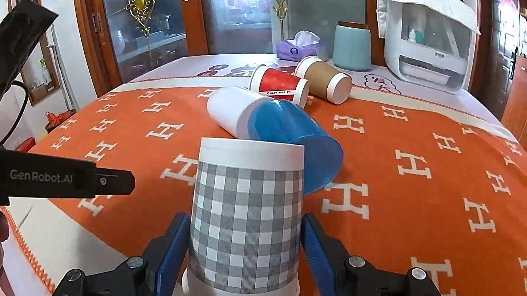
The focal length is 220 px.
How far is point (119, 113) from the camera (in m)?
0.422
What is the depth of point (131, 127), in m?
0.361
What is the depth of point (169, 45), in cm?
95.4
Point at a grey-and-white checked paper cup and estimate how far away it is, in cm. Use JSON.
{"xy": [246, 227], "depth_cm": 8.8}
